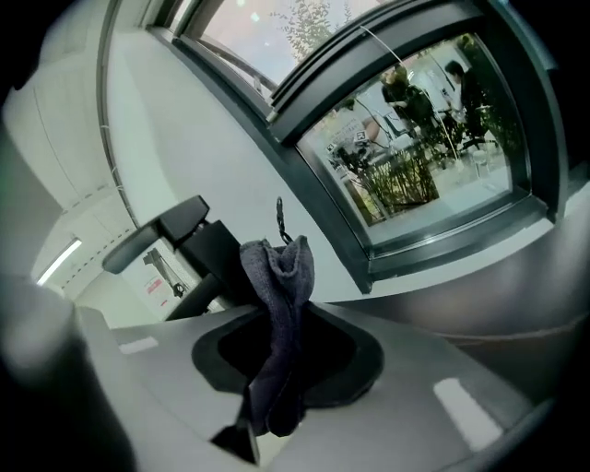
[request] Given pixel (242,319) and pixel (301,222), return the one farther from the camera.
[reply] pixel (301,222)
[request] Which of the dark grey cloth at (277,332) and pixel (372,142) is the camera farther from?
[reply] pixel (372,142)
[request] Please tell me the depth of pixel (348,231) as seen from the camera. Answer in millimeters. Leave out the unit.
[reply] 487
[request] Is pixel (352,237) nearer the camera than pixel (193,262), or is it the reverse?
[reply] pixel (193,262)
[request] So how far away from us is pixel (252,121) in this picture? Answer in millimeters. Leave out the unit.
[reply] 332
